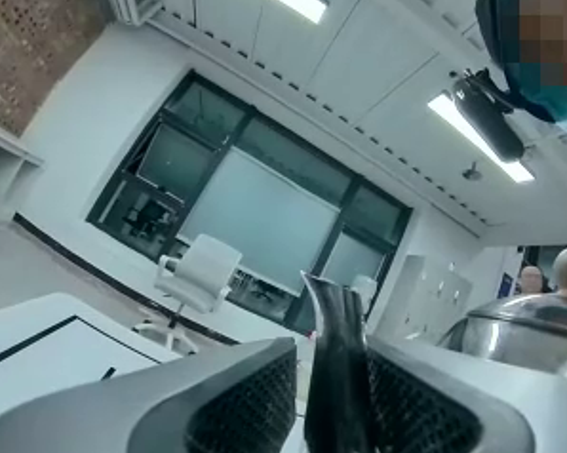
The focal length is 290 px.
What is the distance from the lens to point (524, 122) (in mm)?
1623

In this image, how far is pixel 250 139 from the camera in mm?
3539

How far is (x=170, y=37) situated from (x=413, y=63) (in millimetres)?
2891

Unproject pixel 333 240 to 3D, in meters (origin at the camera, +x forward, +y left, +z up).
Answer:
(3.681, -0.647, -0.192)

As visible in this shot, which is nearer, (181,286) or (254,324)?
(181,286)

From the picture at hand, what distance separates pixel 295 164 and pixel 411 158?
1518 millimetres

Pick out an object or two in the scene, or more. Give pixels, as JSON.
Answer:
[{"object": "thin spout", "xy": [337, 393]}]

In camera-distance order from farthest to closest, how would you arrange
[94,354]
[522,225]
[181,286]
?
[522,225] → [181,286] → [94,354]

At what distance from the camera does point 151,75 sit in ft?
9.848

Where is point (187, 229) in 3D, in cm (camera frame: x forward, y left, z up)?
(327.5, 110.1, -4.2)

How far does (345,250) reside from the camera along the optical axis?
12.345 ft

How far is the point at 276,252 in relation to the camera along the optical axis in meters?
3.522

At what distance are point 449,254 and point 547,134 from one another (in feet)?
7.974

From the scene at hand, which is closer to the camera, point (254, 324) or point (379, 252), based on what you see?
point (254, 324)

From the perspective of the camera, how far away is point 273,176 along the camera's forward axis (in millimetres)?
3569

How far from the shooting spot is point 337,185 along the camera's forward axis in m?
3.802

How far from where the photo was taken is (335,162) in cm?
380.0

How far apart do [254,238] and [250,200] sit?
0.461m
